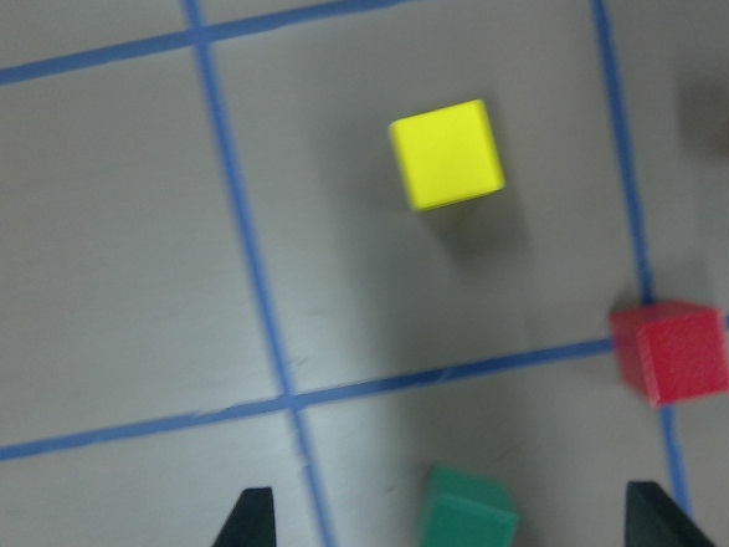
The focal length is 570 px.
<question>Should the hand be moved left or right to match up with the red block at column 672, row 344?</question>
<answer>Right.</answer>
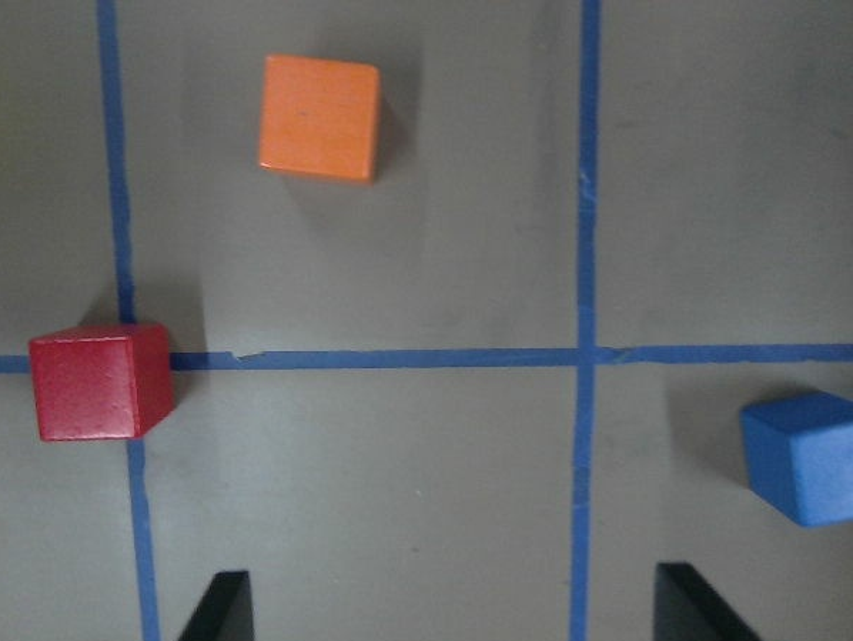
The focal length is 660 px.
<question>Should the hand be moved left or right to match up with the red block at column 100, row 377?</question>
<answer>Left.</answer>
